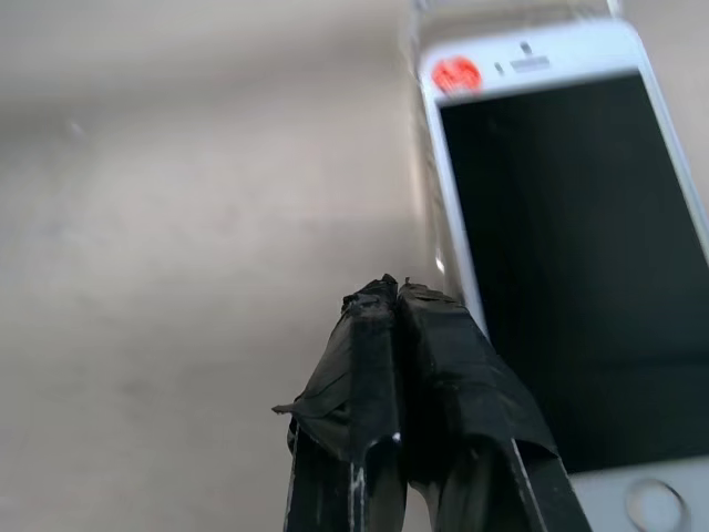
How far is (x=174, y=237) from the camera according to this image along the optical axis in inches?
4.63

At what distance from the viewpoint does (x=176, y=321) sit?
11.0 centimetres

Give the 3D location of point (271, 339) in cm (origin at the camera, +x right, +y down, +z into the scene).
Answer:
(-1.9, 1.8, 10.5)

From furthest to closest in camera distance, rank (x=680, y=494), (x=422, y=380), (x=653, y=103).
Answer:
(x=653, y=103), (x=680, y=494), (x=422, y=380)

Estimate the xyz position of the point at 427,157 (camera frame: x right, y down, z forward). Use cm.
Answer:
(2.0, -2.8, 11.5)

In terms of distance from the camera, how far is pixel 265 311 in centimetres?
10.9

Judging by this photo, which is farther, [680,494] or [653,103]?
[653,103]

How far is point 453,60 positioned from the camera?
0.393 feet

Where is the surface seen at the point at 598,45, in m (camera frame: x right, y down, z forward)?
(0.067, -0.059, 0.117)

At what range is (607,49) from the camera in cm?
11.6

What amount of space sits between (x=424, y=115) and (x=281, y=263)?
55 mm

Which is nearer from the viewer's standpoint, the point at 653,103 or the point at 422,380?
the point at 422,380

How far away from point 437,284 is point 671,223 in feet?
0.190

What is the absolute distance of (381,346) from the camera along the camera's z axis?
6.6 cm

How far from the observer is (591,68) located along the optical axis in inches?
4.51

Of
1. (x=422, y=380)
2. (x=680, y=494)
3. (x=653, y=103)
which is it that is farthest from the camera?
(x=653, y=103)

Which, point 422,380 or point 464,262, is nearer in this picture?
point 422,380

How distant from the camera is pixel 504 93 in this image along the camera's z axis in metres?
0.115

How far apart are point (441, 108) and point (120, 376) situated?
108 mm

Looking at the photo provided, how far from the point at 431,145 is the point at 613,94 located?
0.048 metres

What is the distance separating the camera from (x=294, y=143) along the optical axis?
12.0cm

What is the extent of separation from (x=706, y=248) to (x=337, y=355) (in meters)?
0.094
